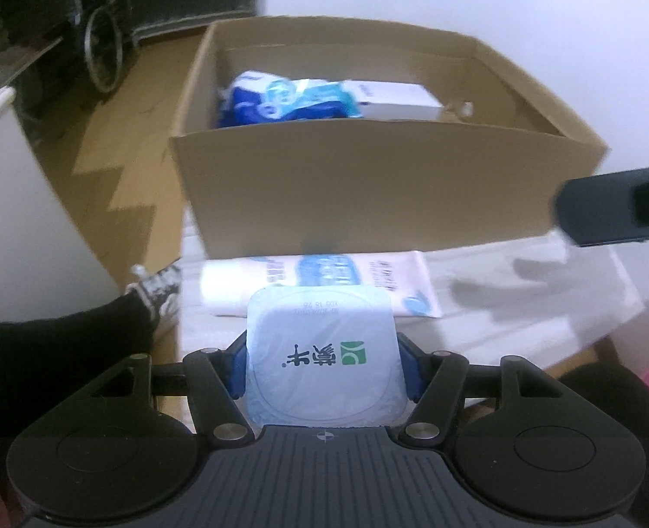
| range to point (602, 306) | 9.3 inches. |
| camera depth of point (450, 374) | 3.4 inches. |
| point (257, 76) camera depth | 10.4 inches. |
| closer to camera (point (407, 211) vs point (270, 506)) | Point (270, 506). |
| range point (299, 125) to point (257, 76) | 6.7 inches. |
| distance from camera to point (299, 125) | 5.7 inches. |
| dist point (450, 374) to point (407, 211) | 5.6 inches. |
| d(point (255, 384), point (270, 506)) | 2.9 inches. |
